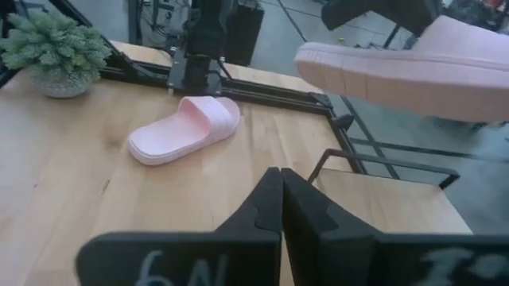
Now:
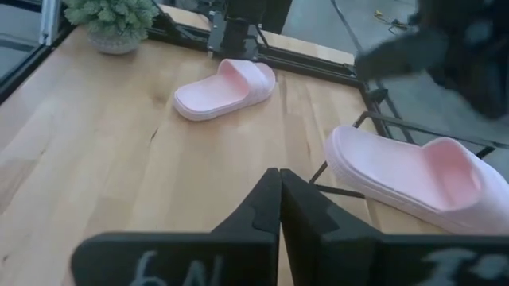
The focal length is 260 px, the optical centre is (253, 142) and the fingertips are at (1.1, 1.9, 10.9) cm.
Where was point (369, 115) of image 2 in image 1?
[332, 153]
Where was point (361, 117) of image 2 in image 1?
[325, 154]
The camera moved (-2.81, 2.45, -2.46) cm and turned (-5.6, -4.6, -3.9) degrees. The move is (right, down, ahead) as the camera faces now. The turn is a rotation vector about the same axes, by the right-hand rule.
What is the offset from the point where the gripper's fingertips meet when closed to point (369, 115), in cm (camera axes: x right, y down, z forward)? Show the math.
Match in image 1: (332, 153)
Lens distortion: small
With the camera's turn undone = (332, 153) rotated by (5.6, 4.6, 3.9) degrees = (355, 134)
Shift in y = 134 − 115 = 19 px
Pixels from centre = 134 − 142 = -8 px
Depth = (focal length × move down − pixels from centre × move ahead) ÷ shift = (260 × 2.45 − (-8) × (-2.46)) ÷ 19 = (637 − 19.68) ÷ 19 = 617.32 ÷ 19 = 32.5 cm
Right of the camera = (x − centre x) × depth ÷ focal length = (369 − 253) × 32.5 ÷ 260 = 14.5 cm
Down from the camera = (y − centre y) × depth ÷ focal length = (115 − 142) × 32.5 ÷ 260 = -3.4 cm
From the fingertips = (right, down, depth) − fingertips = (14.5, -3.4, 32.5) − (1.1, 1.9, 10.9) = (13.4, -5.3, 21.6) cm
Is that point where the fingertips would close? no
